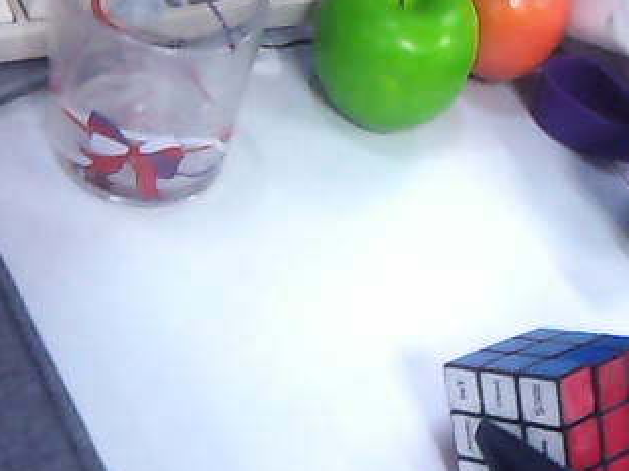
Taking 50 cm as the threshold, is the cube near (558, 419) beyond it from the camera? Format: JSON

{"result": false}

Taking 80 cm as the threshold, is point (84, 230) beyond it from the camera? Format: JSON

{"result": false}

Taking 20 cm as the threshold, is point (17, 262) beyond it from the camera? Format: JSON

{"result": true}

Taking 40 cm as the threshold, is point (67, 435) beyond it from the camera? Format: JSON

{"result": false}

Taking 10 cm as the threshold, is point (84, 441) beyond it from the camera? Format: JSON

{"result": true}

